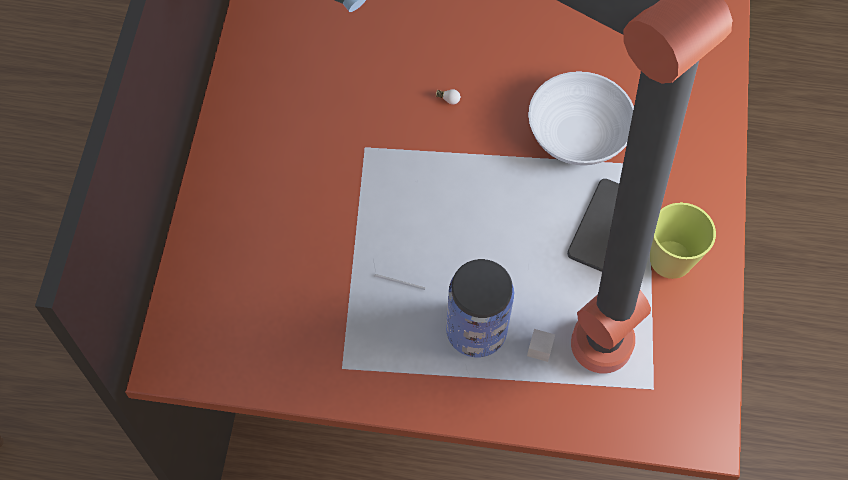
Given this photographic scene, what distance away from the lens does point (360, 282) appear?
171.6 centimetres

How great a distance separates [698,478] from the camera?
8.117 feet

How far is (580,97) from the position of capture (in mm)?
1842

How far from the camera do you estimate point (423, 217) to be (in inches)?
69.47

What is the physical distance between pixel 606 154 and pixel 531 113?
129 millimetres

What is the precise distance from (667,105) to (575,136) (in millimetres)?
698

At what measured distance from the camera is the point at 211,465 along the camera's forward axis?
235.0 centimetres

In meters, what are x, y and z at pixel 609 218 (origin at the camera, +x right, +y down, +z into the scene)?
(0.274, -0.032, 1.757)

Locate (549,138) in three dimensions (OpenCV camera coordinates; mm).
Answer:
(192, -155, 1819)

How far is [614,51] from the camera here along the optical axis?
1903mm

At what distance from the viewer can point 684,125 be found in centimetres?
184.2

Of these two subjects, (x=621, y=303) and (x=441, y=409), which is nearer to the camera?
(x=621, y=303)

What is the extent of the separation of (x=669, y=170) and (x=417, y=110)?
0.672 meters

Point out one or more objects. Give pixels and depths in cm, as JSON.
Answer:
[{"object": "block", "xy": [541, 345], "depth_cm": 164.2}, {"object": "bowl", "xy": [581, 118], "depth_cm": 184.0}]

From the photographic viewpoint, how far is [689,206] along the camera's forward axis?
5.489ft

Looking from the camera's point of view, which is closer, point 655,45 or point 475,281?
point 655,45

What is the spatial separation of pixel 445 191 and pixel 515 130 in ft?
0.504

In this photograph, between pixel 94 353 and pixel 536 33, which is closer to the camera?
pixel 94 353
